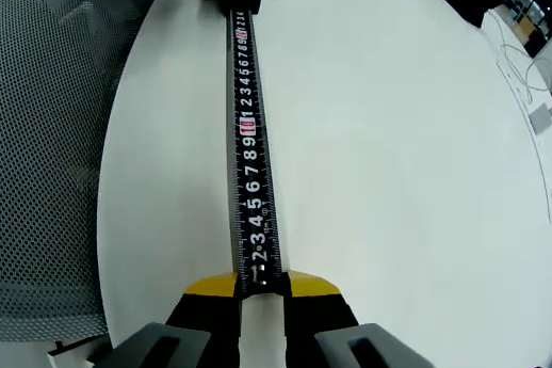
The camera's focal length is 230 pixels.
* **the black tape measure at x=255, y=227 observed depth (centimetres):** 12.5
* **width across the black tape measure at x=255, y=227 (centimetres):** 2.2
